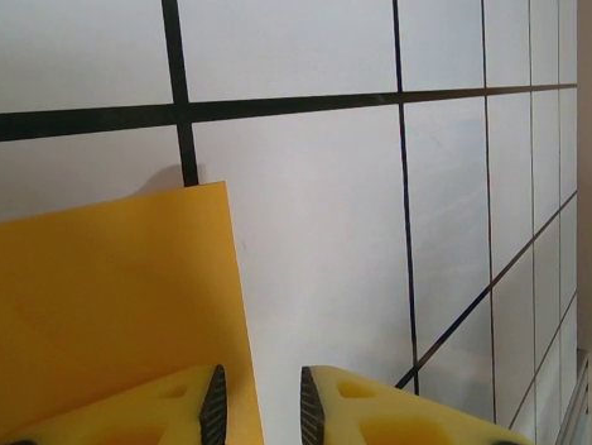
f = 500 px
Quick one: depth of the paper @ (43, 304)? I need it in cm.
7.0 centimeters
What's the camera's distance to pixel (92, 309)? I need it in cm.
7.6 centimeters
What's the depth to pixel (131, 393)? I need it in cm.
7.7 centimeters
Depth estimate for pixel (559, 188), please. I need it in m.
0.427 meters
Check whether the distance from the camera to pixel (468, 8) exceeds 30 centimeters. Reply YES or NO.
NO
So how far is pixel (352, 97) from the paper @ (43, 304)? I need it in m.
0.106 meters
